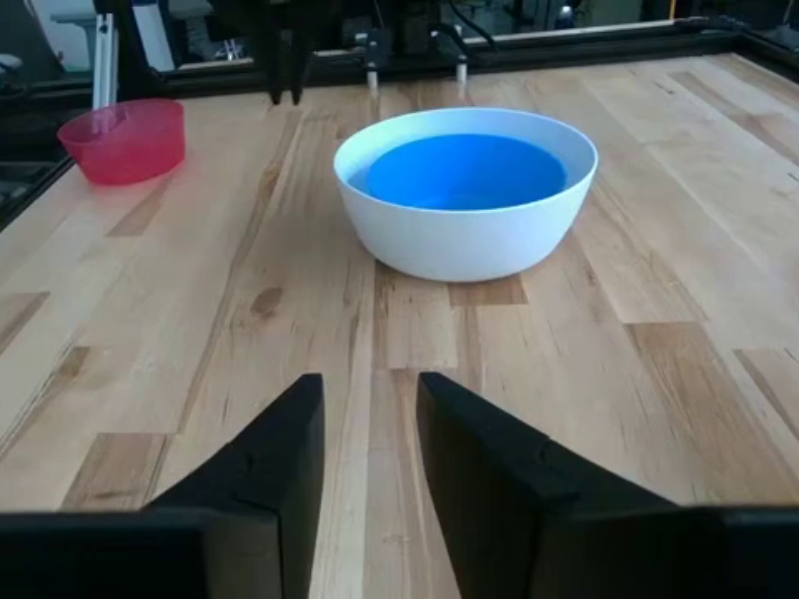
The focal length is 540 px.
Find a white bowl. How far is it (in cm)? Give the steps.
Position in the image: (440, 243)
Endpoints: (342, 194), (585, 194)
Apparent size = 585 − 342 = 243 px
Physical size ≈ 13.5 cm
Depth = focal length × physical size / apparent size = 540 × 13.5 / 243 = 30.0 cm
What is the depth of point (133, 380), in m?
0.29
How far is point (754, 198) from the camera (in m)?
0.37
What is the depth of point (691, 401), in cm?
24.3
